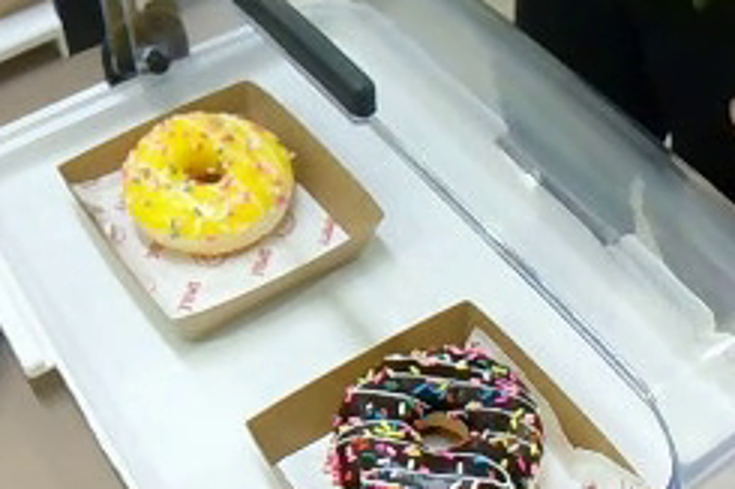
**Of the two upright gridlines in a rule-of-thirds overlay, which one, right or left, is more distant from the yellow donut?**
Right.

**Starting at the middle of the photo, does the path to the yellow donut head towards or away from the right border?**
Away from.

